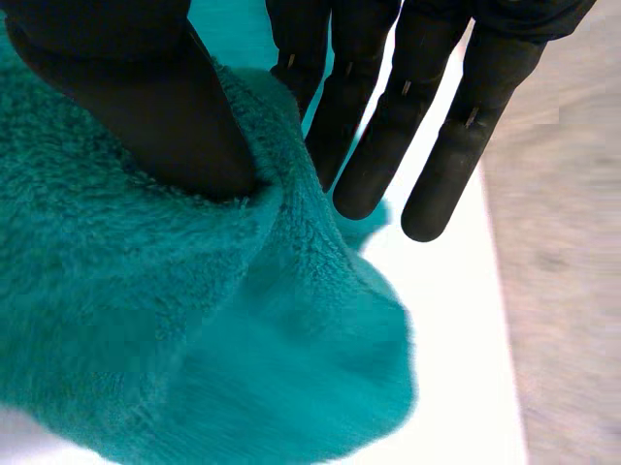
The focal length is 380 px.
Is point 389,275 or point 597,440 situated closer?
point 389,275

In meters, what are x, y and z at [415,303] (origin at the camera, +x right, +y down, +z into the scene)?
(0.103, 0.071, 0.362)

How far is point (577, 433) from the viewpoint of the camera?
454 millimetres

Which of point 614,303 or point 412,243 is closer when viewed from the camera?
point 412,243

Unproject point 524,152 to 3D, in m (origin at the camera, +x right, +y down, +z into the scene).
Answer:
(0.302, -0.107, 0.528)

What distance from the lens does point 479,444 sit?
410 millimetres

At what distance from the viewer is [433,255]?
411 millimetres

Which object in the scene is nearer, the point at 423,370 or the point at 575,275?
the point at 423,370

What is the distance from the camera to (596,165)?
1.538ft

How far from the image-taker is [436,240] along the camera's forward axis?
42.4 cm

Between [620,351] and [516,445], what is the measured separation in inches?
6.94

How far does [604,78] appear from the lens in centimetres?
47.3

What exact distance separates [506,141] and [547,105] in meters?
0.07

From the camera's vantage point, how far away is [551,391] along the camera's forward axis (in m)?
0.48

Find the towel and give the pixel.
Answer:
[147,321]

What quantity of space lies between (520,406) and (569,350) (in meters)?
0.10

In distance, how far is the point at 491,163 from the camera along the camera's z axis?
1.829ft

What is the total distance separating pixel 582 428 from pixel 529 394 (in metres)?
0.06
